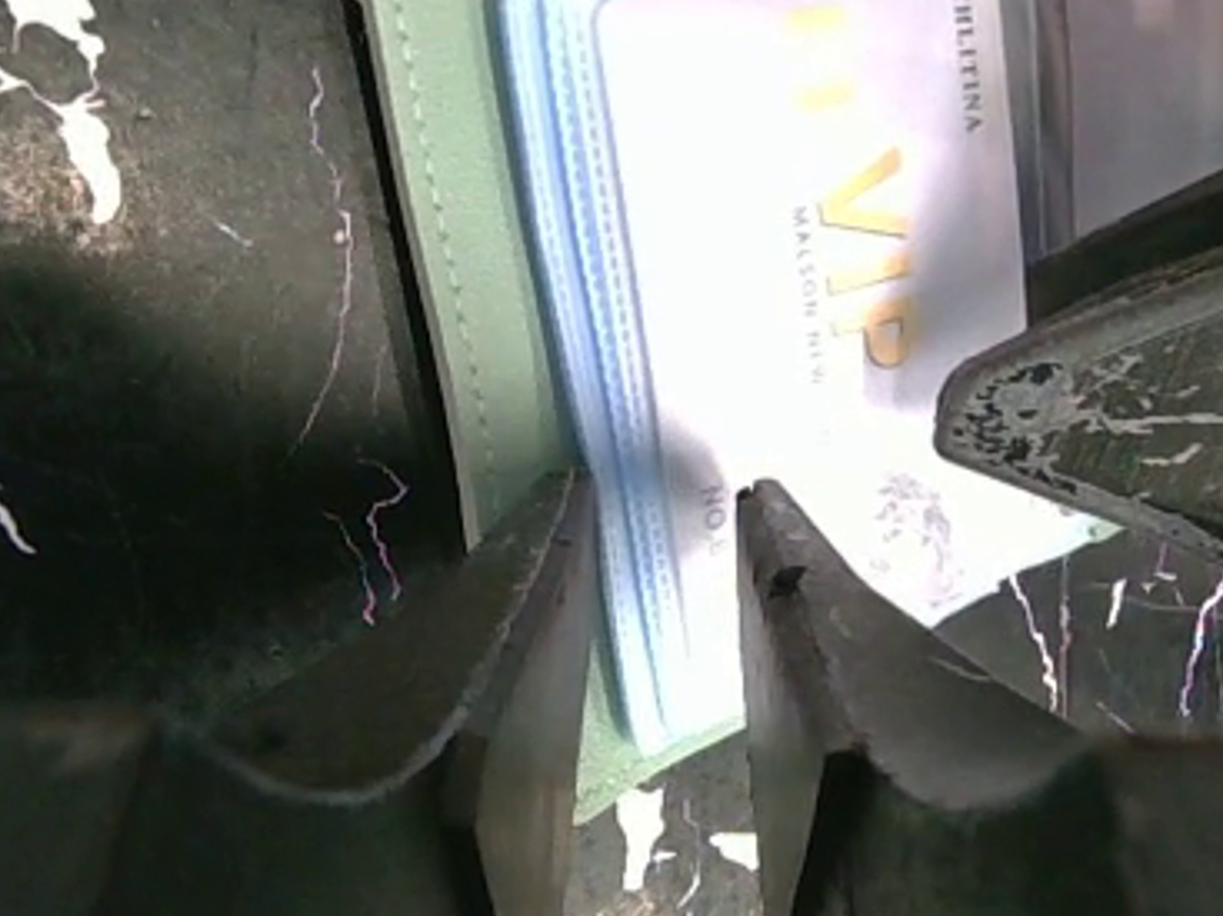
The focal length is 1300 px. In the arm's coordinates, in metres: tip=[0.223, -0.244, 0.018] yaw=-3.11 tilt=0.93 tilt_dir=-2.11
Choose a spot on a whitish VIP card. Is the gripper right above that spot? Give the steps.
Whitish VIP card: at (814, 144)
Going straight down, the gripper lands at: (646, 506)
Gap right in the picture ≈ 0.020 m
Gap up in the picture ≈ 0.042 m
Picture right, in the arm's axes = (cos(yaw), sin(yaw)) = (cos(-3.11), sin(-3.11)) = (-1.000, -0.032)
Picture up, in the arm's axes = (-sin(yaw), cos(yaw)) = (0.032, -1.000)
Move = gap right × picture right + gap up × picture up = 0.020 × (-1.000, -0.032) + 0.042 × (0.032, -1.000) = (-0.019, -0.043) m
New position = tip + move = (0.223, -0.244) + (-0.019, -0.043) = (0.204, -0.287) m
Length of the move = √((-0.019)² + (-0.043)²) = 0.047 m
Lined up (within 0.02 m)? 0.047 ≥ 0.02, so no
